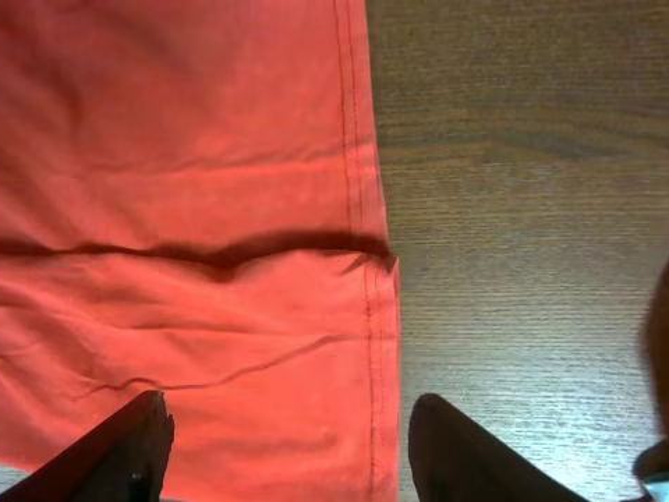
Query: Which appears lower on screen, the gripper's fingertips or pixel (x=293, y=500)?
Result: Pixel (x=293, y=500)
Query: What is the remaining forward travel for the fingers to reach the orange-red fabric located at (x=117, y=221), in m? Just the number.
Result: 0.166
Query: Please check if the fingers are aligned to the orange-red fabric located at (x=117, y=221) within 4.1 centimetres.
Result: No
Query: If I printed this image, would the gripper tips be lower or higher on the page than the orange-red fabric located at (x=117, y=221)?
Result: Lower
